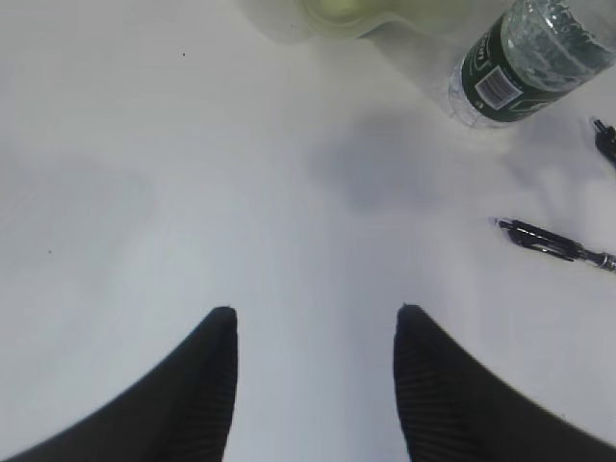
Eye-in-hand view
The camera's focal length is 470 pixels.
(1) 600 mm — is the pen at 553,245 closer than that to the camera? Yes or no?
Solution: yes
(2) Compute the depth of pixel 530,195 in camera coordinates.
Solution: around 34.0 cm
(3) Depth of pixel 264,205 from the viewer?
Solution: around 32.3 cm
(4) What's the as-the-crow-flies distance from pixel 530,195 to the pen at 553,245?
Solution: around 3.8 cm
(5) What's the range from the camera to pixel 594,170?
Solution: around 34.6 cm
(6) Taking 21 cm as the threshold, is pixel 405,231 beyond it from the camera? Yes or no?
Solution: yes
